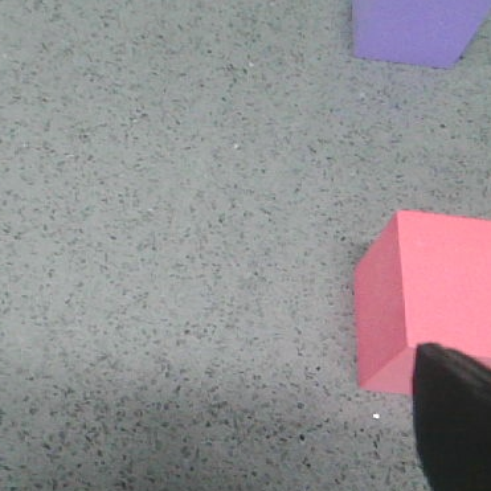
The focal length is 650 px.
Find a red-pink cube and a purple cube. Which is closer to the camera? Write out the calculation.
Red-pink cube: pixel (458, 298), depth ~ 25.2 cm
Purple cube: pixel (425, 5), depth ~ 35.5 cm
Compare the depths: 25.2 < 35.5
Answer: red-pink cube
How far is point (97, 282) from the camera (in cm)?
30.8
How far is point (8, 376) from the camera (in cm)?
28.4
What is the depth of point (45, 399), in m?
0.281
